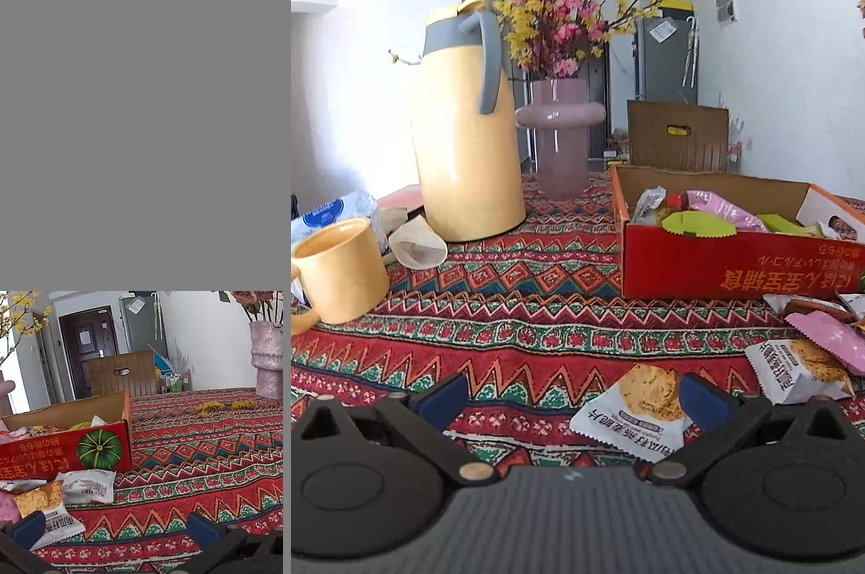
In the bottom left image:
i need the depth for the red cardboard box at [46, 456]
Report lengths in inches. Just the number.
10.3
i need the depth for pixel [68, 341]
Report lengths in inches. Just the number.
169.2
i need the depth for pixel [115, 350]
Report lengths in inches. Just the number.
177.6
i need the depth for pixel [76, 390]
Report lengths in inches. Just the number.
184.0
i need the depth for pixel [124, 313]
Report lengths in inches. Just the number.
108.5
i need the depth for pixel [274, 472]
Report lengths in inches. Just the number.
9.1
